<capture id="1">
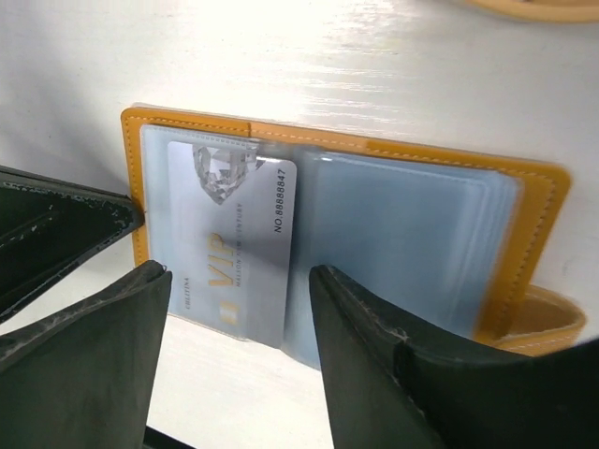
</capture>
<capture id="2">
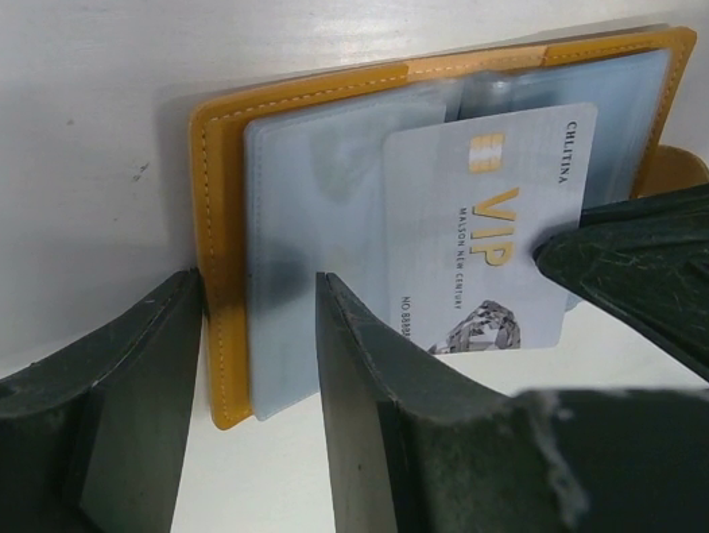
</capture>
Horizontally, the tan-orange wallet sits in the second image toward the left.
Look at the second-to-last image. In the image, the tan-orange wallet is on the right.
